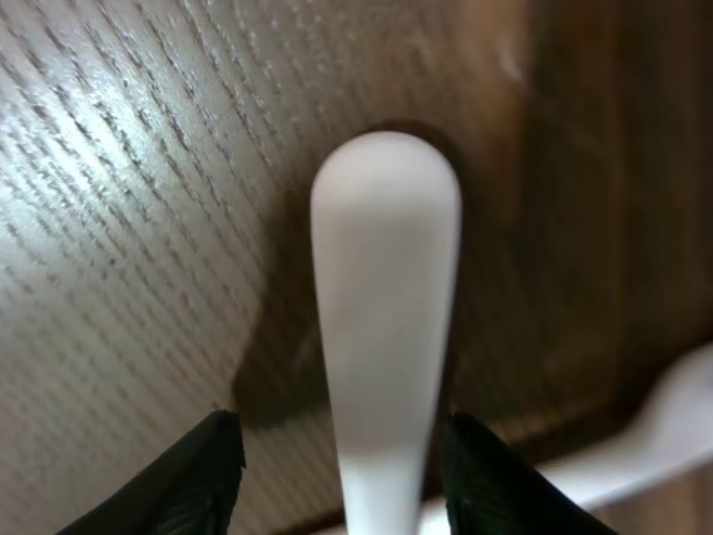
> If I wanted my jaws lined up with the white spoon at pixel x=385, y=193, how far would I slide sideways? [centimeters]
0.9 centimetres right
> How far is the white spoon at pixel x=385, y=193 from the tool's pointing line, up or down, in the wrist camera image? [centimeters]
5.0 centimetres up
> I'd like the distance from the camera to the white spoon at pixel x=385, y=193. [centimeters]
around 7.2 centimetres
